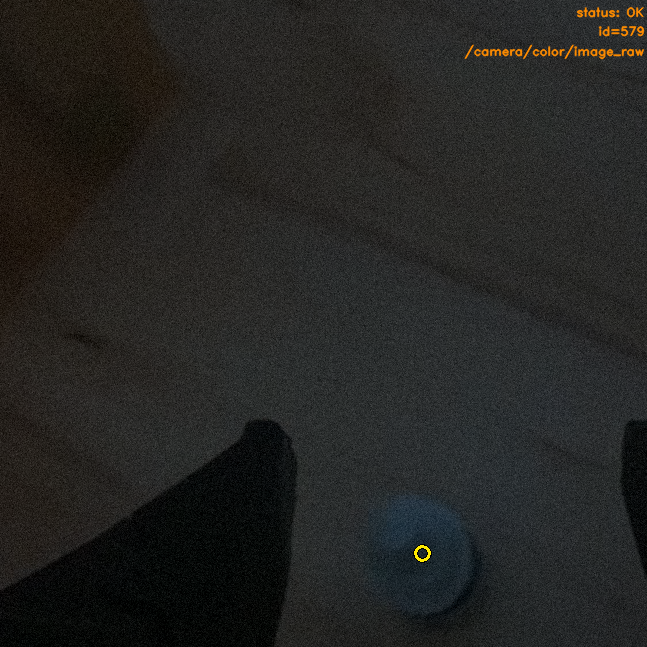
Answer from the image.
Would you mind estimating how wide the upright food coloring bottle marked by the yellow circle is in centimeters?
1.7 centimeters.
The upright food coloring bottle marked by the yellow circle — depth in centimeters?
10.7 centimeters.
